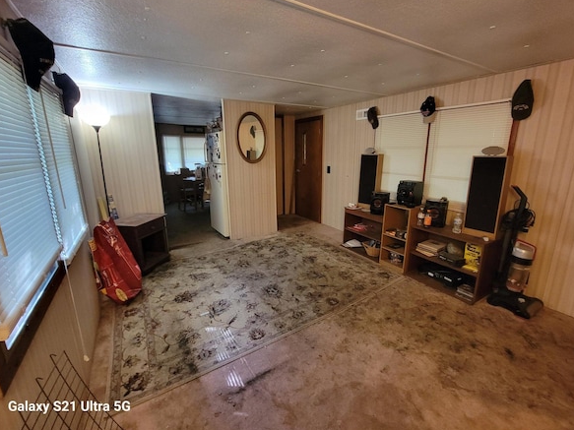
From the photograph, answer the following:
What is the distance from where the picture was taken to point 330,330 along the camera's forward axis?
2105mm

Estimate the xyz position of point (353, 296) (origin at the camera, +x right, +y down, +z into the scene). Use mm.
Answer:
(691, 831, 2553)

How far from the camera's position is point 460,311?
7.58 feet

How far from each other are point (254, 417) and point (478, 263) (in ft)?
7.96

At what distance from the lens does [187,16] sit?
1413 millimetres

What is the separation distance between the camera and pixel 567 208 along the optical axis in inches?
84.9

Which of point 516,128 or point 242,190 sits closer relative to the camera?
point 516,128

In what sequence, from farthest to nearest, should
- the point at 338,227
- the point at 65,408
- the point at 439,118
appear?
the point at 338,227 > the point at 439,118 > the point at 65,408

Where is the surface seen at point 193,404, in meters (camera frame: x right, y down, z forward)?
(-0.55, 1.13, 1.53)

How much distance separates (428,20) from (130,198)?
367 centimetres

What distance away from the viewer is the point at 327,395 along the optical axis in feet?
5.12

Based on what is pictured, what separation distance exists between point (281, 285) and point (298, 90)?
2445 mm

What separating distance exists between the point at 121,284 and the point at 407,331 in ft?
8.78

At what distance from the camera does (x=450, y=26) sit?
1.49 m

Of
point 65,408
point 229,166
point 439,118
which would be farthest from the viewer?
point 229,166

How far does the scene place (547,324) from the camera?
7.04 ft

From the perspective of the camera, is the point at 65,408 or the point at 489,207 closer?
the point at 65,408

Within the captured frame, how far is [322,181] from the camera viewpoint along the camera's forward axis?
4931mm

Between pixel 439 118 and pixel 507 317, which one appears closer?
pixel 507 317

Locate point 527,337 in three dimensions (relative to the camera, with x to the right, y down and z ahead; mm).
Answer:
(1951, 985, 1991)

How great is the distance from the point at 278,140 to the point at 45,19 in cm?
420

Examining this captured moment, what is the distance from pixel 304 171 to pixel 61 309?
4.51m

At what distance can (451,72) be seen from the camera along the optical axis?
2381 millimetres
